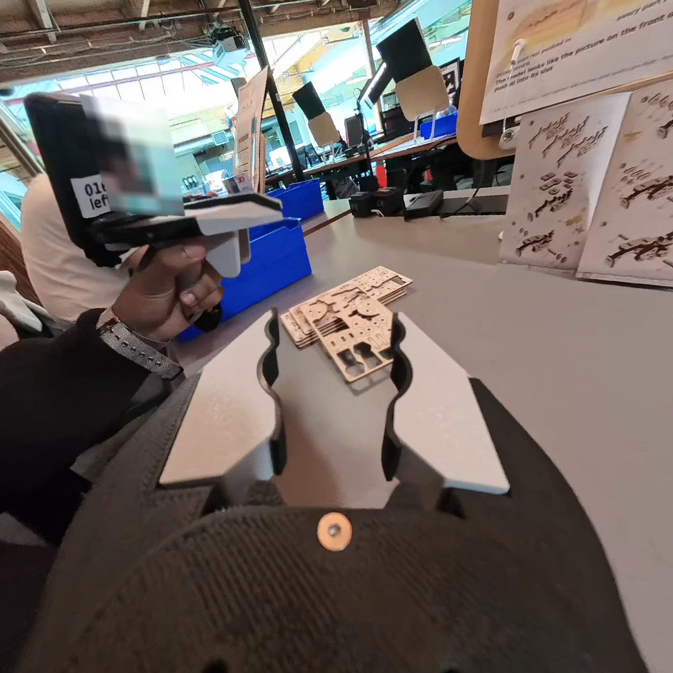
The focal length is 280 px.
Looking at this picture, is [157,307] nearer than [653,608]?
No

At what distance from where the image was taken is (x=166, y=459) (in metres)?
0.07

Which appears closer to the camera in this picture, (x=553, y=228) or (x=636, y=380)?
(x=636, y=380)

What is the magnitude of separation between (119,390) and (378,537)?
1.095ft

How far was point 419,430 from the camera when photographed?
0.07 meters

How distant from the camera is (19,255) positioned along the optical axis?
4.165 feet

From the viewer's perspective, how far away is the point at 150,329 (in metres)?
0.28

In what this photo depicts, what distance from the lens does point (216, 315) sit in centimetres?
30.2

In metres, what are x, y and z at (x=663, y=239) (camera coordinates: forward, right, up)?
(0.251, 0.291, 0.086)

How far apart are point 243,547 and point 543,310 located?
0.33 meters

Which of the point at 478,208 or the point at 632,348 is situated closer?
the point at 632,348

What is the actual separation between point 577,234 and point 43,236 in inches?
49.08

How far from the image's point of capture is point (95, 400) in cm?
28.2

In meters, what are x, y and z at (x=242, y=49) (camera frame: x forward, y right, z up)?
(4.781, -1.588, 4.864)

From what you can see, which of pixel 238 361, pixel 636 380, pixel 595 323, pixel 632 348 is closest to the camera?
pixel 238 361

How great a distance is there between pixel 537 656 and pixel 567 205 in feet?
1.27

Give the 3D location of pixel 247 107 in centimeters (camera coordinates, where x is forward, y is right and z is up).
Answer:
(116.0, -36.3, 94.2)

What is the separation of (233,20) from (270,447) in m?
7.41

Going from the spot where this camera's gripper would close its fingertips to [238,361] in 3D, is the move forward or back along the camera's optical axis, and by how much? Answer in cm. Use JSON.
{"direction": "back", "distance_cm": 5.6}

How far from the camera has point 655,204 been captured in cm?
25.1

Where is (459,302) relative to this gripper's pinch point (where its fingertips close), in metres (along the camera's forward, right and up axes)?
(0.186, 0.147, 0.027)

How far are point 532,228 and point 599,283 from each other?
94 millimetres

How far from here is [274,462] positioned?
2.91 inches

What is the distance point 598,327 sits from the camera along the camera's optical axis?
0.25 meters

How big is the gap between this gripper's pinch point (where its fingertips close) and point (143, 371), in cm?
25.6

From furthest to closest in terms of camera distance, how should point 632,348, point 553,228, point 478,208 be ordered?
point 478,208, point 553,228, point 632,348

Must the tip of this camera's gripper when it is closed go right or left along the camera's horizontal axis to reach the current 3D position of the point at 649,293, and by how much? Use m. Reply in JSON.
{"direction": "right", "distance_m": 0.288}
